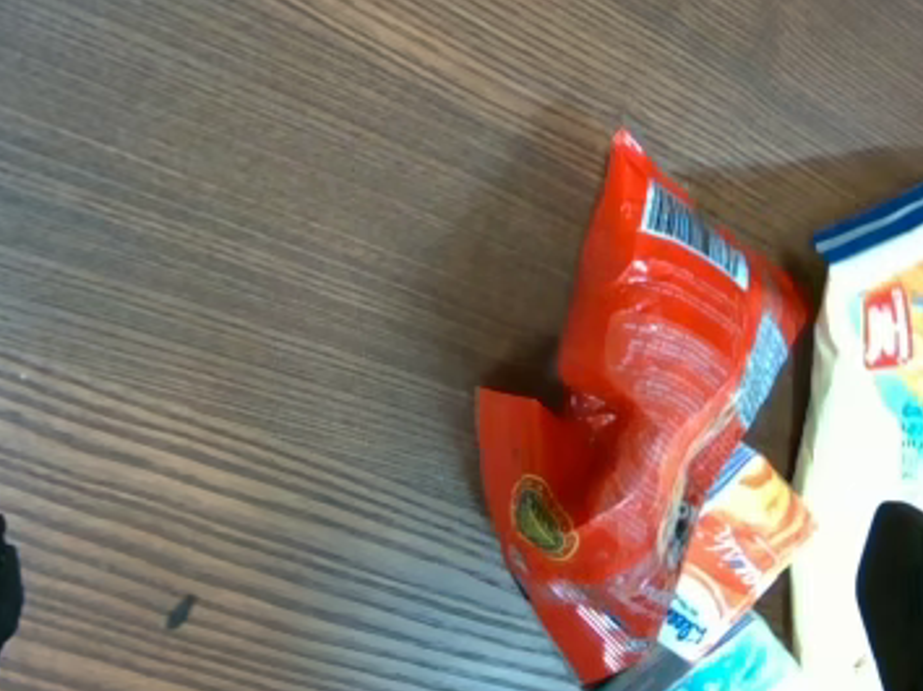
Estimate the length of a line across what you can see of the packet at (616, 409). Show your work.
True size ≈ 13.1 cm
Endpoints: (529, 596), (704, 223)
Apparent size = √((704 - 529)² + (596 - 223)²) = 412 px
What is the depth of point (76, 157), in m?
0.229
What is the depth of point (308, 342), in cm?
26.1
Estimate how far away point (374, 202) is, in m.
0.257
